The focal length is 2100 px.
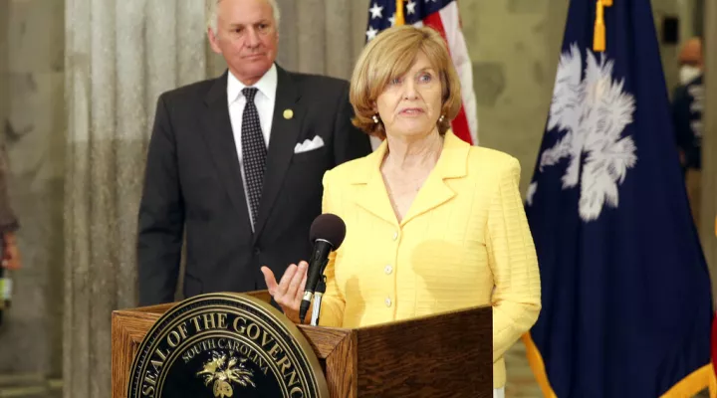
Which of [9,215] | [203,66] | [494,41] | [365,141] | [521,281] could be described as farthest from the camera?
[494,41]

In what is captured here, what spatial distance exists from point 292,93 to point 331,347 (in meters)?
3.35

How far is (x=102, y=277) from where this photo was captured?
25.5 ft

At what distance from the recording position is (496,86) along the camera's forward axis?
51.1ft

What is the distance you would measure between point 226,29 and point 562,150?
4.98 feet

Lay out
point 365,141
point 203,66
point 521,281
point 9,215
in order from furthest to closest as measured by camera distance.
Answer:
point 9,215, point 203,66, point 365,141, point 521,281

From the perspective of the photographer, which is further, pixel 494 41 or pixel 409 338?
pixel 494 41

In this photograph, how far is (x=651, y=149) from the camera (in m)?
6.88

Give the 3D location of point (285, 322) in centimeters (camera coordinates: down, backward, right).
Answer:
(18, -302, -11)

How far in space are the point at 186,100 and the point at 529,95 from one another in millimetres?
9322

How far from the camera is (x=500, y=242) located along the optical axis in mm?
4016

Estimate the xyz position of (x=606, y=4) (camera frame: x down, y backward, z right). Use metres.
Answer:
(-0.66, -7.07, 0.84)

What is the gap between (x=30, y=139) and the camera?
12477mm

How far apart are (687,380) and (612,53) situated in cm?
112

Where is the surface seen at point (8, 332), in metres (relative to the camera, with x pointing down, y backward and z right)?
(0.80, -12.57, -2.10)

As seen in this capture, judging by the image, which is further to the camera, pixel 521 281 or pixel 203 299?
pixel 521 281

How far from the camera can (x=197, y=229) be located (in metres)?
6.20

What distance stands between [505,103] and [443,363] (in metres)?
12.4

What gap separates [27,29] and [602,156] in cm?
612

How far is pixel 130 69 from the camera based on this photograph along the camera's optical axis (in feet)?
25.5

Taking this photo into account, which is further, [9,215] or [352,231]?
[9,215]

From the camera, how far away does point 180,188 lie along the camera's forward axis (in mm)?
6320

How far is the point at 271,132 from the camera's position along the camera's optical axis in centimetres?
619
